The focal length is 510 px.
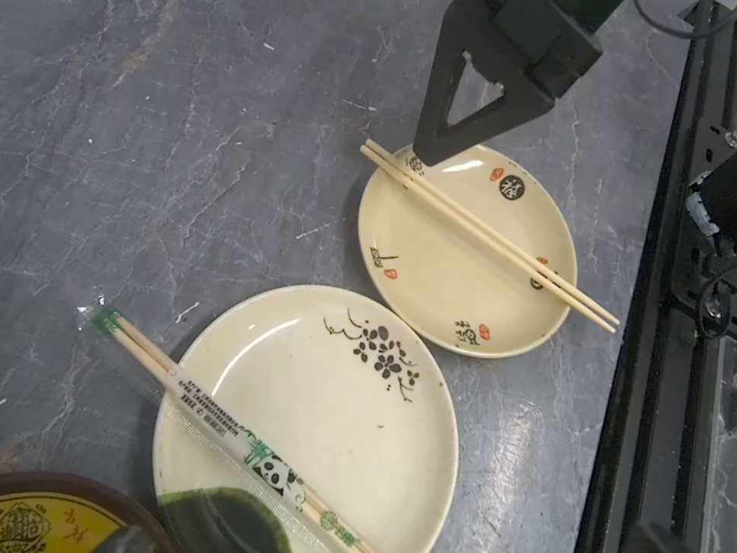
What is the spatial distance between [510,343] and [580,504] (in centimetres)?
9.2

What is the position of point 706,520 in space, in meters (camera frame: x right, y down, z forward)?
(0.202, 0.136, 0.305)

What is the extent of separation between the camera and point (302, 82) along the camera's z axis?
0.377 m

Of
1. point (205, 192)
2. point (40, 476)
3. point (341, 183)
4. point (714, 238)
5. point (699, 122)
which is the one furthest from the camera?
point (699, 122)

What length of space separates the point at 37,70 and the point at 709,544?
0.492 metres

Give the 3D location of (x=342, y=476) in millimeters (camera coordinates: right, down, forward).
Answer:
(-13, 96, 269)

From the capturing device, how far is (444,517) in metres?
0.257

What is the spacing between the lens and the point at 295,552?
25.0 cm

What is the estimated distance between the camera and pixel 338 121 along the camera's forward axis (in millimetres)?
370

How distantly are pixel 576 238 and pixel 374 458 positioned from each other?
0.705ft

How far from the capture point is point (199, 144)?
336mm

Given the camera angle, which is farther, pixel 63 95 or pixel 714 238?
pixel 714 238

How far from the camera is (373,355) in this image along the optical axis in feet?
0.977

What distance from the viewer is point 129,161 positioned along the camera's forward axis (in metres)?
0.320

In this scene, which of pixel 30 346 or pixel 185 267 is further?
pixel 185 267

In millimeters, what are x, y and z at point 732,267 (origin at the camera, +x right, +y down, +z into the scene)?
(271, -7, 373)

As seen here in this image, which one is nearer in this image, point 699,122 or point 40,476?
point 40,476

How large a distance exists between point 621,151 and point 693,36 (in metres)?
0.167

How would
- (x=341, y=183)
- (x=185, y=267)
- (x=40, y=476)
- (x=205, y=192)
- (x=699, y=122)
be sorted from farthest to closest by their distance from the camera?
1. (x=699, y=122)
2. (x=341, y=183)
3. (x=205, y=192)
4. (x=185, y=267)
5. (x=40, y=476)

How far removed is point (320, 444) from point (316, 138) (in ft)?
0.636

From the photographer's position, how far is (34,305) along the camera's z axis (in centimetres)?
27.4

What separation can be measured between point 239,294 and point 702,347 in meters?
0.322

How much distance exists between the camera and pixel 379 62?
0.404 metres
